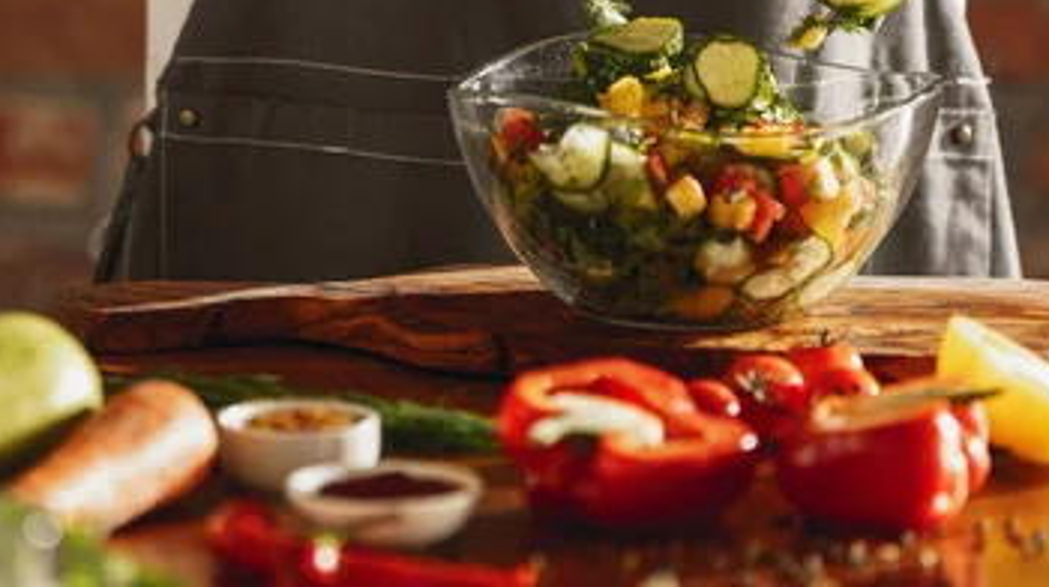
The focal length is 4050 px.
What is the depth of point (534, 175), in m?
1.794
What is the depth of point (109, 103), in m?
2.680
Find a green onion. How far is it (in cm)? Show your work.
Pixel: (394, 414)
Opposite edges: (103, 375), (496, 438)
Span in pixels = sqrt((496 - 103)^2 + (438 - 375)^2) = 398 px
Actual span ≈ 16.2 cm
Distance = focal length * actual span / span in pixels = 4050 * 16.2 / 398 = 164.8 cm
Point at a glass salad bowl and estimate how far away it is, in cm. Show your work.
Pixel: (690, 169)
Opposite edges: (463, 151), (912, 181)
Span in pixels = sqrt((912 - 463)^2 + (181 - 151)^2) = 450 px
Actual span ≈ 19.9 cm
Distance = focal length * actual span / span in pixels = 4050 * 19.9 / 450 = 179.1 cm
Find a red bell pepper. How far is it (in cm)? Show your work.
Pixel: (624, 447)
Opposite edges: (499, 414), (750, 477)
Span in pixels = sqrt((750 - 499)^2 + (477 - 414)^2) = 259 px
Actual span ≈ 9.9 cm
Distance = focal length * actual span / span in pixels = 4050 * 9.9 / 259 = 154.8 cm
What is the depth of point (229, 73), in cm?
214.4
